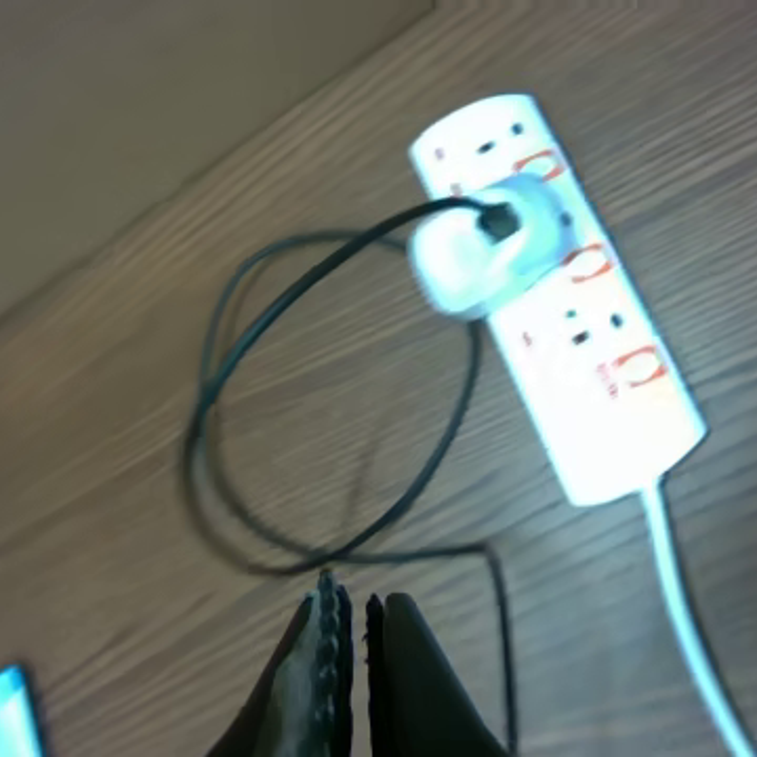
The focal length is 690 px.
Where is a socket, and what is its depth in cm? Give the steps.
Location: (619, 421)
Edge pixels: (490, 327), (622, 266)
Apparent span = √((622 - 490)² + (327 - 266)²) = 145 px
Actual span ≈ 6.8 cm
Distance from the camera = focal length × actual span / apparent span = 690 × 6.8 / 145 = 32.4 cm
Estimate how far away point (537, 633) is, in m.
0.338
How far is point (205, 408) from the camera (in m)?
0.441
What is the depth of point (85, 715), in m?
0.457
